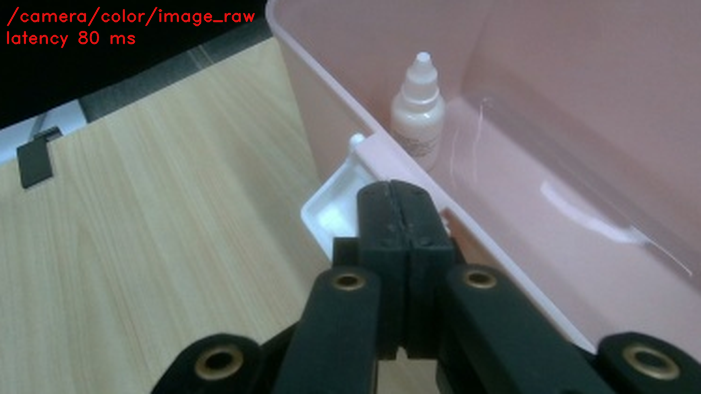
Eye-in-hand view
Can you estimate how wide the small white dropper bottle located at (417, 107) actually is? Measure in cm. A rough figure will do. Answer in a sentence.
The span of the small white dropper bottle located at (417, 107) from edge to edge is 3 cm.
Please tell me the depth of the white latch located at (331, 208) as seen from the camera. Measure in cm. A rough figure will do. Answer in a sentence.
From where the picture was taken, the white latch located at (331, 208) is about 14 cm away.
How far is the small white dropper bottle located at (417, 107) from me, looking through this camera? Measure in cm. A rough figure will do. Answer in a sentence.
From where the picture was taken, the small white dropper bottle located at (417, 107) is about 22 cm away.
